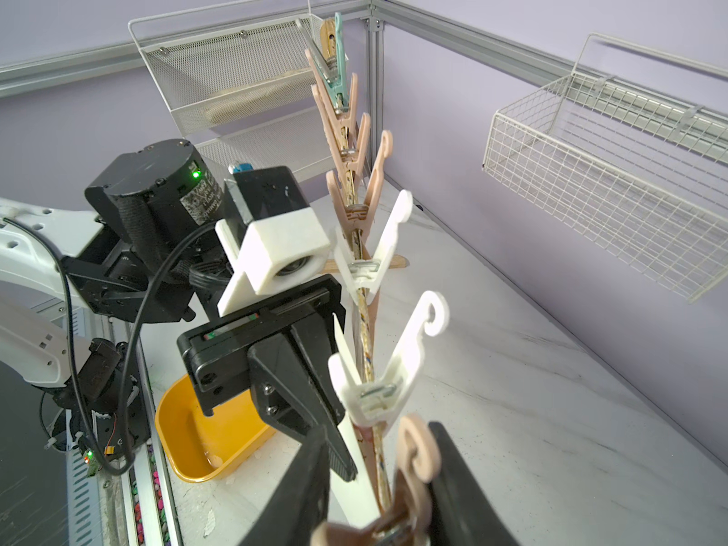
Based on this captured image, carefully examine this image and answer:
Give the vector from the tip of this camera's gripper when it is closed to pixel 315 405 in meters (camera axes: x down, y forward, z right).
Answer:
(0.015, 0.065, -0.028)

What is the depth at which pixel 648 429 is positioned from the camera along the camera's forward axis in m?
0.50

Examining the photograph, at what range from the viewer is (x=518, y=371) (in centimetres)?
56.4

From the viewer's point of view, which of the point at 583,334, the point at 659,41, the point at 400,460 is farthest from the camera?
the point at 583,334

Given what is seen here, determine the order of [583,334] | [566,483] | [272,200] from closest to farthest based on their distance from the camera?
[272,200]
[566,483]
[583,334]

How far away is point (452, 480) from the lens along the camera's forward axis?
0.231 feet

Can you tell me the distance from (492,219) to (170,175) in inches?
24.87

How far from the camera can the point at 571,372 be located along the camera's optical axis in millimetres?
559

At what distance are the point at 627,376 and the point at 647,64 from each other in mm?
487

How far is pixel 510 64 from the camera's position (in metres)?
0.48

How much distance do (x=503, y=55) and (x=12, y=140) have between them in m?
0.81

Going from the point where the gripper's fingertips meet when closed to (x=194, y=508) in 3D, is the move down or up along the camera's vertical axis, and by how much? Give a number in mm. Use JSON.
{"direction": "down", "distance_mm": 278}

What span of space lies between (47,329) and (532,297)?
0.82 meters

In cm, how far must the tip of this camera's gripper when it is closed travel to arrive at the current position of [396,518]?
2.3

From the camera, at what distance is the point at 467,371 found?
571mm

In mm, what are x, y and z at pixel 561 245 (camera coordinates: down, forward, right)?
(-47, 556, 368)

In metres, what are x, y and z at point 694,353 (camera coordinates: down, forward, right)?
(0.113, 0.447, 0.498)

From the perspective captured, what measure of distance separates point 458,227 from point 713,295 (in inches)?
18.30

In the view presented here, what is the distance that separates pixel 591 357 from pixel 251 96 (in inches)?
30.06

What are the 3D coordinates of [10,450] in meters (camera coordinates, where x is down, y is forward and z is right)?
(0.274, 0.529, -0.584)

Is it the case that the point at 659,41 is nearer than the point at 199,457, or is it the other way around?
the point at 659,41

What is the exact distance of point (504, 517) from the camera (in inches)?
17.43

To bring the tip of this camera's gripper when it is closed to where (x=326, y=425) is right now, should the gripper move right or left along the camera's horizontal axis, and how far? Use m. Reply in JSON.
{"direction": "left", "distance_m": 0.023}

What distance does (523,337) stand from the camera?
1.982ft

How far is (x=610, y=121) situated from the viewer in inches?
15.70

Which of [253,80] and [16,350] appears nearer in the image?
[16,350]

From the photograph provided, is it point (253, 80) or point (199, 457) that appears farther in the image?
point (253, 80)
